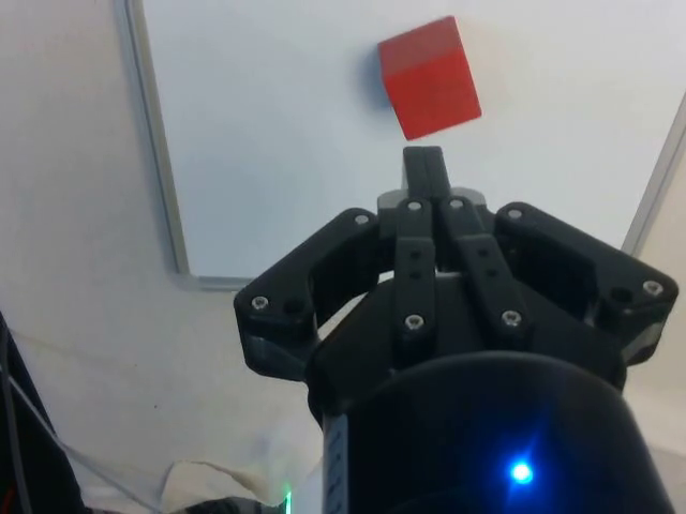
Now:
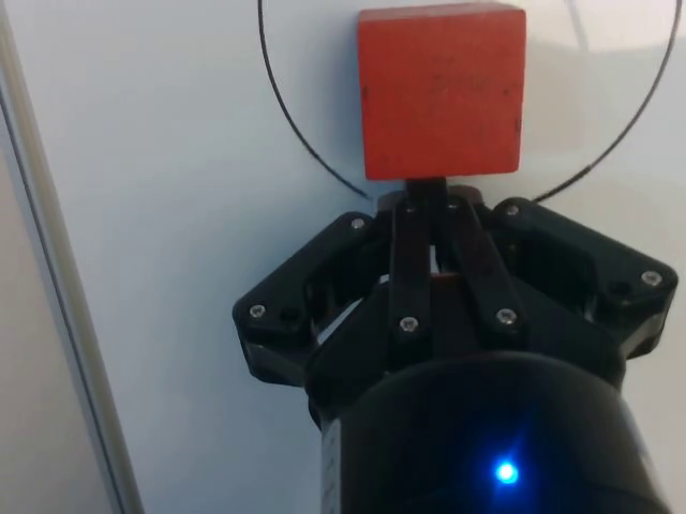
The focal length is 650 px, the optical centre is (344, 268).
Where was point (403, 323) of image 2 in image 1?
moved
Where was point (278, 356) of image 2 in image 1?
moved
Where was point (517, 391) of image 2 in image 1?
on the gripper
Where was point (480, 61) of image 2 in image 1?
out of view
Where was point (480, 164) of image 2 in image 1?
out of view
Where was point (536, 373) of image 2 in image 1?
on the gripper
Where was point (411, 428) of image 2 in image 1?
on the gripper
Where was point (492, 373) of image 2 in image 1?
on the gripper
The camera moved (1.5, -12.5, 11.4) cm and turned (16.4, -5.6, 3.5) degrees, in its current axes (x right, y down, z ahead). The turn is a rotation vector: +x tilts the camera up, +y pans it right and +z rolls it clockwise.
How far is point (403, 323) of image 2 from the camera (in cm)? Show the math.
Match in image 1: it moved, so can't triangulate
Depth by eye ≈ 14.1 cm
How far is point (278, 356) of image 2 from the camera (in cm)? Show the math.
Match in image 1: it moved, so can't triangulate
Depth by eye ≈ 15.8 cm
